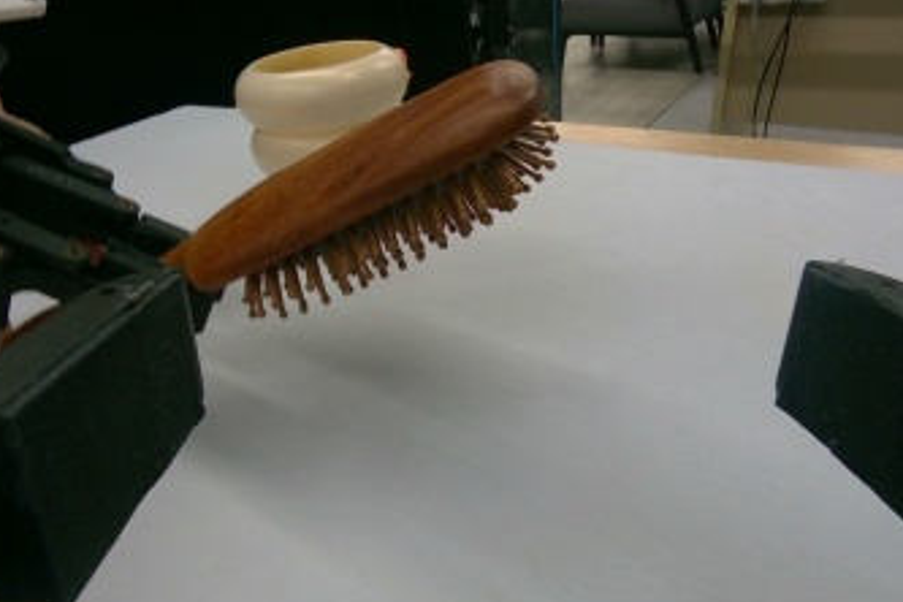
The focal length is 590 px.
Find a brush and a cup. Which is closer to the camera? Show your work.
Brush: pixel (389, 174), depth ≈ 16.3 cm
Cup: pixel (321, 93), depth ≈ 31.9 cm
Compare the depths: 16.3 < 31.9
Closer: brush
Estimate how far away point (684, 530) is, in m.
0.178
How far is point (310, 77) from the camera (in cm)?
31.8
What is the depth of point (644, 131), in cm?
52.7
